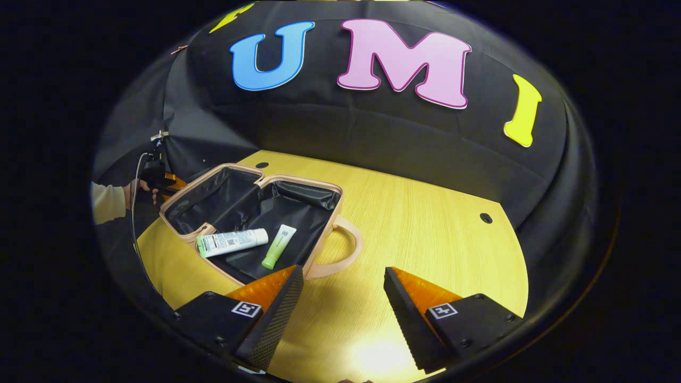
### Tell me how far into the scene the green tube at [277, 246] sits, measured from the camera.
0.320 meters

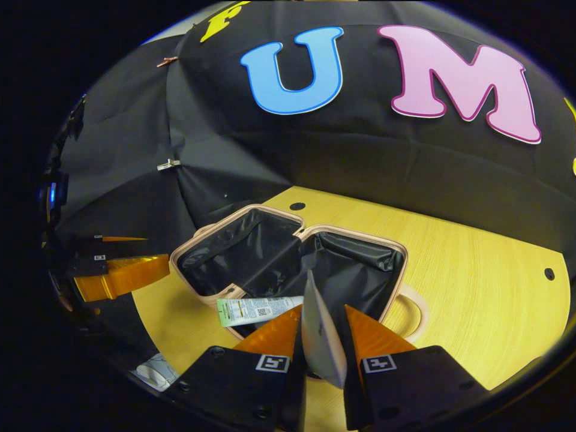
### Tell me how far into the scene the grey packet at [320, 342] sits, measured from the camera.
0.075 meters

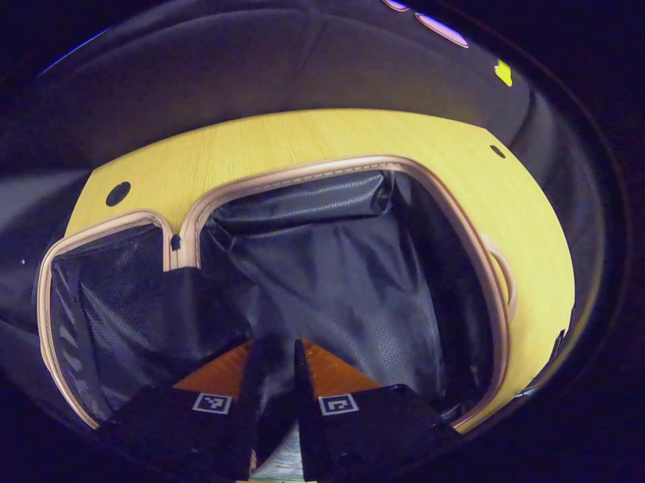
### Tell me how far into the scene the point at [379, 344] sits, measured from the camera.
0.165 meters

